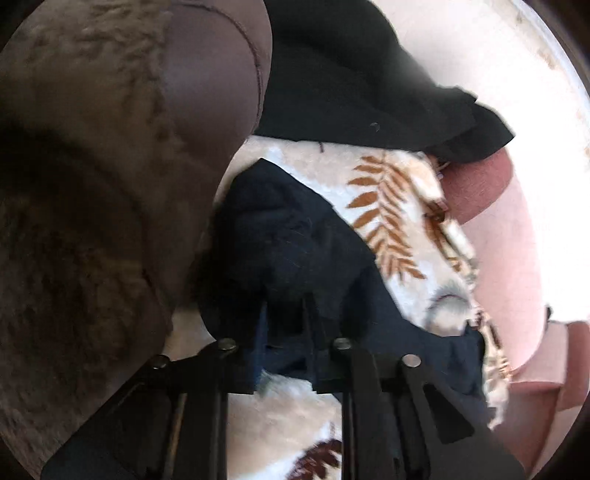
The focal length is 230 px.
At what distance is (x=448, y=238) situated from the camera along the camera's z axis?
23.6 cm

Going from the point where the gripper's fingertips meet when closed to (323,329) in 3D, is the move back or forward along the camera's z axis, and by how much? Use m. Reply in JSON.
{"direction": "back", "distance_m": 0.046}

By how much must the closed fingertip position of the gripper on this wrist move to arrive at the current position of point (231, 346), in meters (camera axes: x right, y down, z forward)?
(-0.019, 0.000, -0.060)

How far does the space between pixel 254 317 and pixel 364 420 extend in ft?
0.20

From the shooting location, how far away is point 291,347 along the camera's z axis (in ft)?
0.35

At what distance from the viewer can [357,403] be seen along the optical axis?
1.89 inches

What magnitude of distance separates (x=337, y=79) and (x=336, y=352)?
217mm

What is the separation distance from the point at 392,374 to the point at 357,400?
0.02 meters

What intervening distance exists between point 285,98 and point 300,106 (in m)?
0.01

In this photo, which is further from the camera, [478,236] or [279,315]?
[478,236]

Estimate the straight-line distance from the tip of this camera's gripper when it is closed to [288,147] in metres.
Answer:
0.10

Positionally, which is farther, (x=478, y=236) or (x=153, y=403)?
(x=478, y=236)

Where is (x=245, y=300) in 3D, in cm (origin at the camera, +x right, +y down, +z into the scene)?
(-1.9, 2.7, 10.5)

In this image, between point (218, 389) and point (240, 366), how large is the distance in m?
0.01

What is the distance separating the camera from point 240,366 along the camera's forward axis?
6.5 cm

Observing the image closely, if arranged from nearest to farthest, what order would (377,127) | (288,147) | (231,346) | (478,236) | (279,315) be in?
(231,346) → (279,315) → (288,147) → (377,127) → (478,236)

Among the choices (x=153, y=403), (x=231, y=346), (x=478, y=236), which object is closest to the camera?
(x=153, y=403)

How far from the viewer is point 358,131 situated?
7.09 inches

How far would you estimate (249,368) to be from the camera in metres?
0.06

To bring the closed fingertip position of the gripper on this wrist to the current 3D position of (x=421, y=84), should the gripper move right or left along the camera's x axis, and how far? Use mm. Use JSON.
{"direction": "right", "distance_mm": 165}

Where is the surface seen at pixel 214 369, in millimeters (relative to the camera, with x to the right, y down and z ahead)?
(-22, 39, 60)

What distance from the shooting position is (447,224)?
231mm

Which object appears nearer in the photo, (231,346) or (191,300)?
(231,346)

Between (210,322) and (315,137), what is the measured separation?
14.6cm

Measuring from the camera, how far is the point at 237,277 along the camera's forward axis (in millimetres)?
104

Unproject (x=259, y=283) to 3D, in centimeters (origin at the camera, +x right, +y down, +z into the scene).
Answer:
(-1.2, 1.8, 10.5)

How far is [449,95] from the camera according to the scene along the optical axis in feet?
0.66
